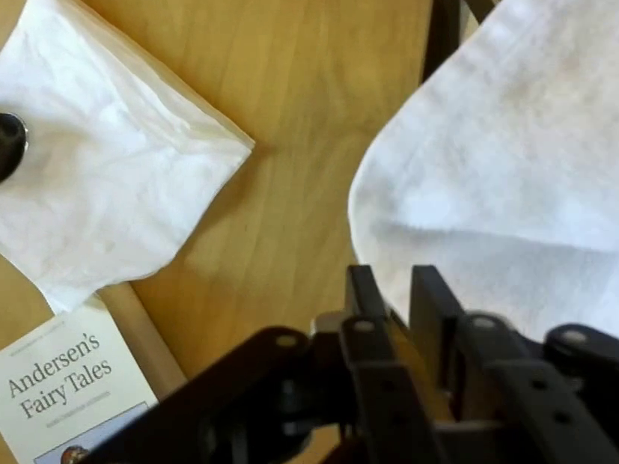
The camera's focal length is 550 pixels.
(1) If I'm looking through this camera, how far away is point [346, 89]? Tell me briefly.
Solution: Approximately 324 millimeters.
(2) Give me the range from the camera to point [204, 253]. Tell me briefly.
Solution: 347 millimeters or so.
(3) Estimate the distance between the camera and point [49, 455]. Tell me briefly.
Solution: About 344 millimeters.
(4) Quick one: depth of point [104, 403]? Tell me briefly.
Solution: Looks like 322 millimeters.
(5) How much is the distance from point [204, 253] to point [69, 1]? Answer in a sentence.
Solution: That's roughly 173 millimeters.
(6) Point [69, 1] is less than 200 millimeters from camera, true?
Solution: Nope.
